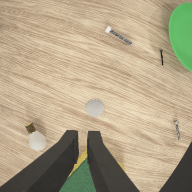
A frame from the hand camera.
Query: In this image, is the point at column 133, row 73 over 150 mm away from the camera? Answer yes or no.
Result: Yes
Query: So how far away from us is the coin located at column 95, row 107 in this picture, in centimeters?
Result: Along the camera's viewing axis, the coin located at column 95, row 107 is 20.5 cm out.
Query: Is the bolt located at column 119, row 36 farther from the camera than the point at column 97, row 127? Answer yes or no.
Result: No
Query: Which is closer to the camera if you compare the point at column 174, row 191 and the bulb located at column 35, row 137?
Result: In the comparison between the point at column 174, row 191 and the bulb located at column 35, row 137, the closer to the camera is the bulb located at column 35, row 137.
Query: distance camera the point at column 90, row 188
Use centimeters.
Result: Looking through the camera, the point at column 90, row 188 is about 19.4 cm away.
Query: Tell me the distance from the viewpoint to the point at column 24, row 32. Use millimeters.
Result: The estimated depth of the point at column 24, row 32 from the camera is 187 mm.
